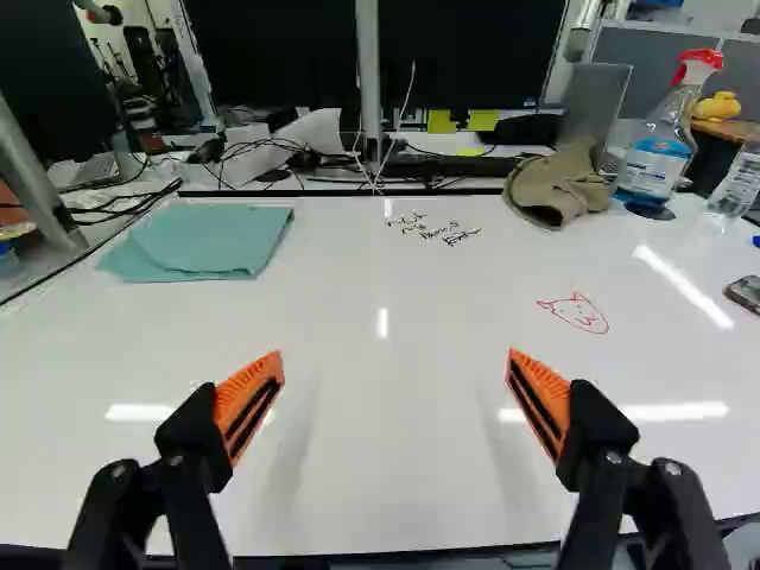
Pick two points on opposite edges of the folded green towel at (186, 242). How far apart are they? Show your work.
Actual span: about 26.5 cm
Edges: (119, 242), (280, 242)
Span in the image = 280 - 119 = 161 px
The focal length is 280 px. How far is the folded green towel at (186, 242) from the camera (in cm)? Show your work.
Distance = focal length * actual span / span in the image = 280 * 26.5 / 161 = 46.1 cm
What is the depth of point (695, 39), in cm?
149.0
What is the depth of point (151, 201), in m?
0.61
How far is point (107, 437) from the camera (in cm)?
22.7
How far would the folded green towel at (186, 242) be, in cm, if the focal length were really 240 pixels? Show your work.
Distance = focal length * actual span / span in the image = 240 * 26.5 / 161 = 39.5 cm
